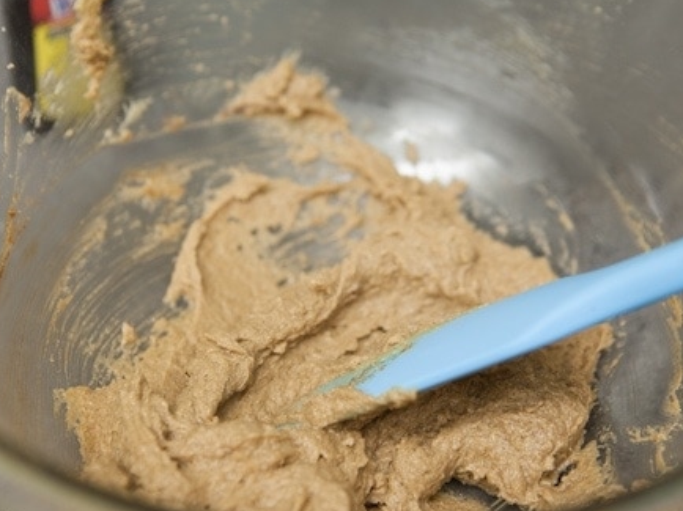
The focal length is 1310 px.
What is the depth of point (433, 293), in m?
0.424
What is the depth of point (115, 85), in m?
0.431
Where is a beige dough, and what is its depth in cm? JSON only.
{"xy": [320, 327], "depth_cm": 41.6}
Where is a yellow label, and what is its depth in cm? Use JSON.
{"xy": [59, 74], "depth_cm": 40.8}
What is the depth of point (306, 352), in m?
0.412
